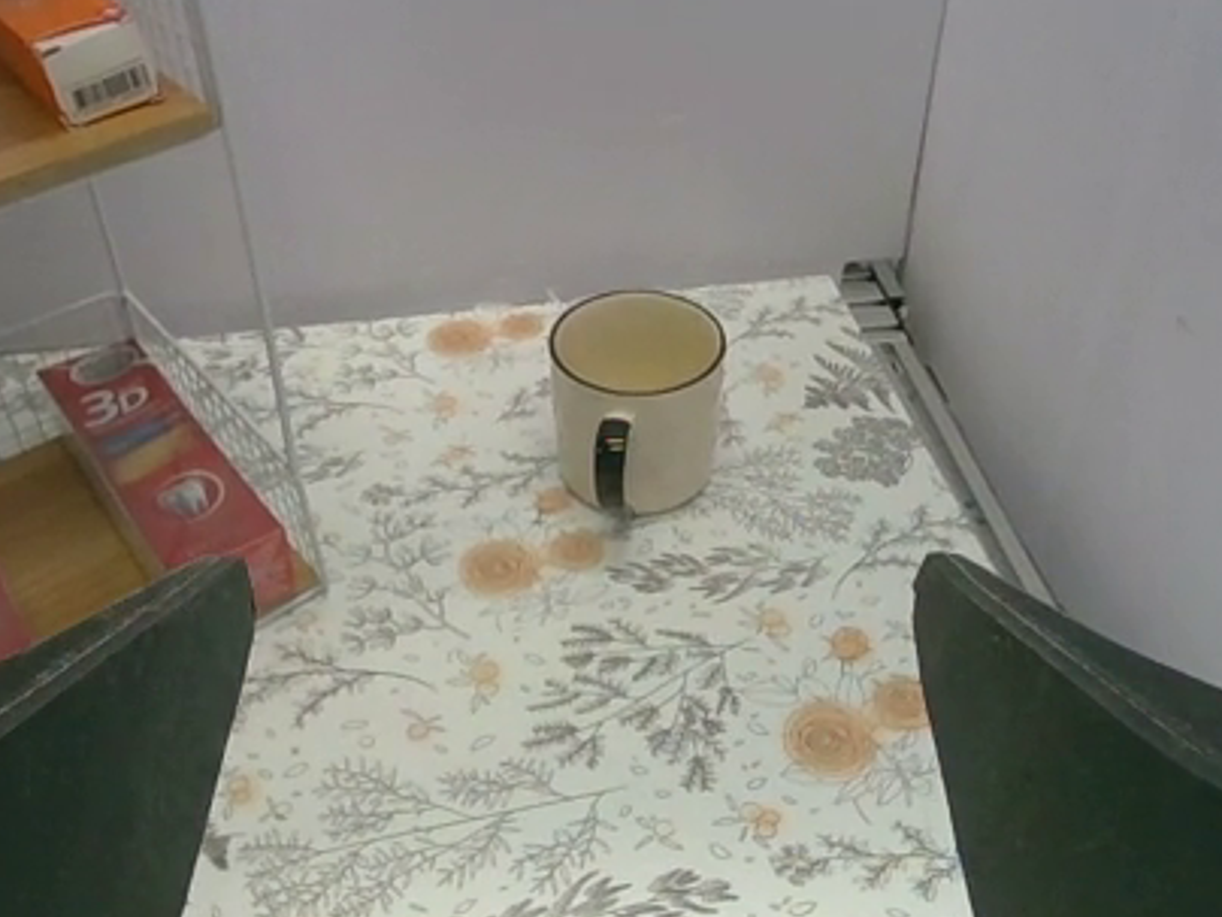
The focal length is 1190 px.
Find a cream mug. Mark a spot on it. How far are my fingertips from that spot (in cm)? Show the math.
Where the fingertips would meet: at (576, 584), depth ~ 14.9 cm
Cream mug: at (636, 355), depth ~ 60.3 cm
Forward = object depth - fingertip depth = 60.3 - 14.9 = 45.4 cm
Right of the fingertips ~ 2.6 cm
Down from the fingertips ~ -5.7 cm
Total distance = sqrt(forward**2 + right**2 + down**2) = sqrt(45.4**2 + 2.6**2 + (-5.7)**2) = 45.8 cm
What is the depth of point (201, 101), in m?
0.425
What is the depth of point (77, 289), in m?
0.743
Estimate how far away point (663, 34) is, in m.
0.700
